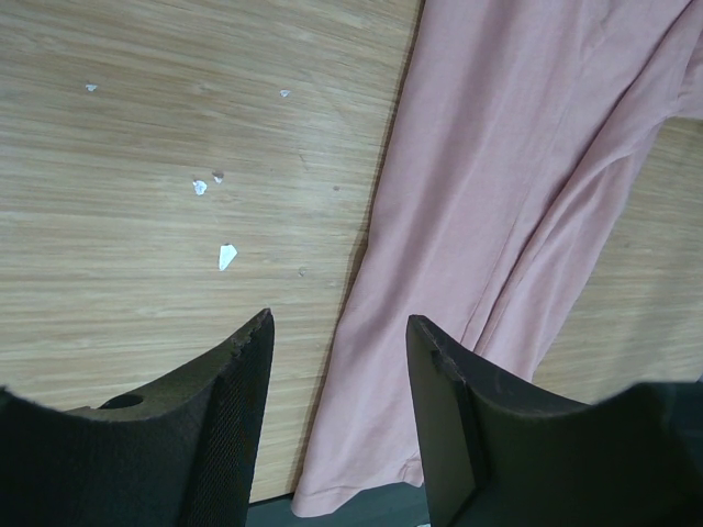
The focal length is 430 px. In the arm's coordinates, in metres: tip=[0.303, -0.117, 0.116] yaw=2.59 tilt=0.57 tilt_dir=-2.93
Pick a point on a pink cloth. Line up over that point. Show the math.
Pink cloth: pixel (535, 103)
Going straight down, the gripper lands at: (262, 216)
Offset right in the picture: about 0.174 m
Offset up in the picture: about 0.049 m
Picture right, in the arm's axes = (cos(yaw), sin(yaw)) = (cos(2.59), sin(2.59)) = (-0.852, 0.524)
Picture up, in the arm's axes = (-sin(yaw), cos(yaw)) = (-0.524, -0.852)
Move = offset right * picture right + offset up * picture up = 0.174 * (-0.852, 0.524) + 0.049 * (-0.524, -0.852) = (-0.174, 0.049) m
New position = tip + move = (0.303, -0.117) + (-0.174, 0.049) = (0.129, -0.068) m
Length of the move = sqrt((-0.174)^2 + 0.049^2) = 0.181 m
Already lined up (within 0.02 m)? 0.181 >= 0.02, so no
